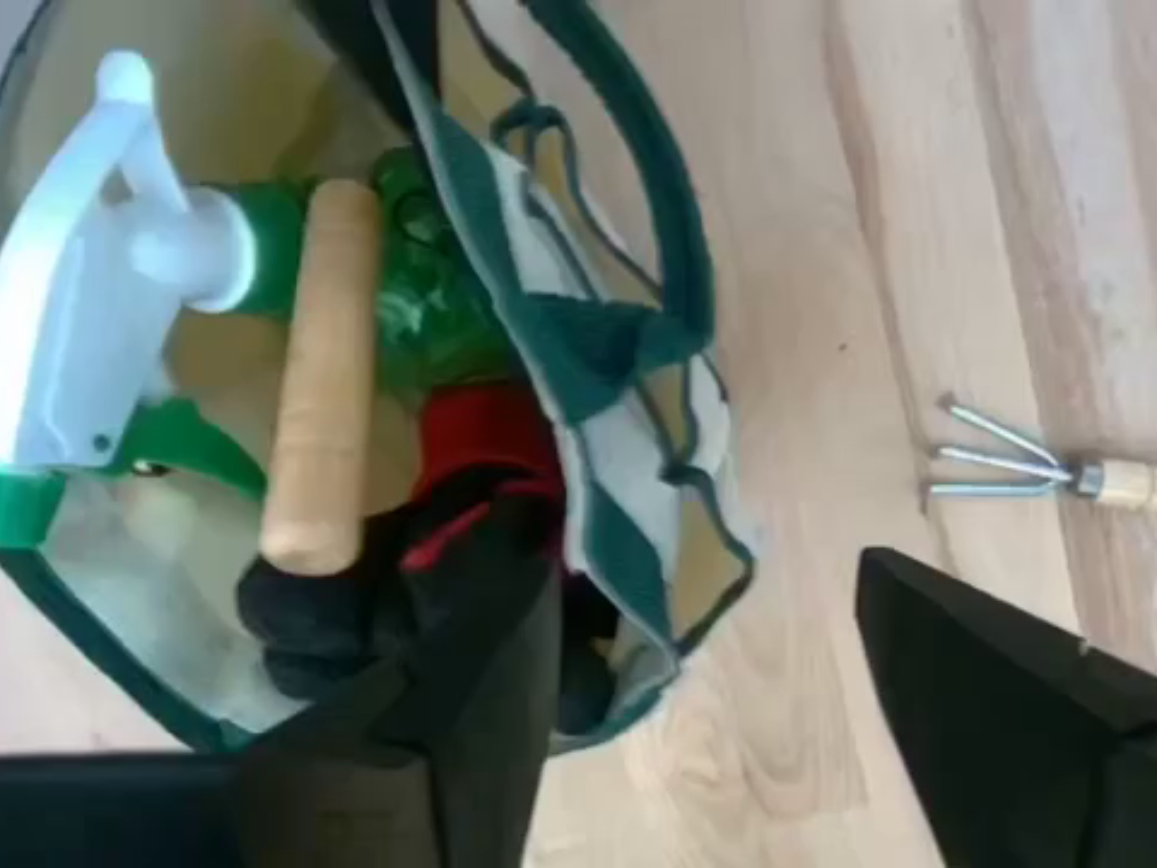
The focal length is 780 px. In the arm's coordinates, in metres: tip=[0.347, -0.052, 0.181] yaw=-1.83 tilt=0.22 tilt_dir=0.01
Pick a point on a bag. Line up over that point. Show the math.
Bag: pixel (611, 358)
Where the gripper would land: (695, 492)
Gap right in the picture ≈ -0.016 m
Gap up in the picture ≈ 0.030 m
Picture right, in the arm's axes = (cos(yaw), sin(yaw)) = (cos(-1.83), sin(-1.83)) = (-0.256, -0.967)
Picture up, in the arm's axes = (-sin(yaw), cos(yaw)) = (0.967, -0.256)
Move = gap right × picture right + gap up × picture up = -0.016 × (-0.256, -0.967) + 0.030 × (0.967, -0.256) = (0.033, 0.008) m
New position = tip + move = (0.347, -0.052) + (0.033, 0.008) = (0.380, -0.044) m
Length of the move = √(0.033² + 0.008²) = 0.034 m
Already lined up (within 0.02 m)? 0.034 ≥ 0.02, so no
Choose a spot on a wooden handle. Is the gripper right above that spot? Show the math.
Wooden handle: pixel (312, 522)
Where the gripper would land: (695, 492)
Gap right in the picture ≈ -0.071 m
Gap up in the picture ≈ 0.000 m
Picture right, in the arm's axes = (cos(yaw), sin(yaw)) = (cos(-1.83), sin(-1.83)) = (-0.256, -0.967)
Picture up, in the arm's axes = (-sin(yaw), cos(yaw)) = (0.967, -0.256)
Move = gap right × picture right + gap up × picture up = -0.071 × (-0.256, -0.967) + 0.000 × (0.967, -0.256) = (0.018, 0.069) m
New position = tip + move = (0.347, -0.052) + (0.018, 0.069) = (0.365, 0.017) m
Length of the move = √(0.018² + 0.069²) = 0.071 m
Lined up (within 0.02 m)? 0.071 ≥ 0.02, so no
